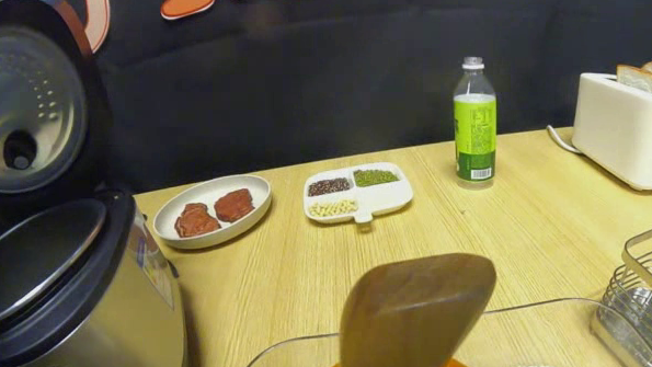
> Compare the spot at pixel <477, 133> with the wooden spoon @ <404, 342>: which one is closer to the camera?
The wooden spoon @ <404, 342>.
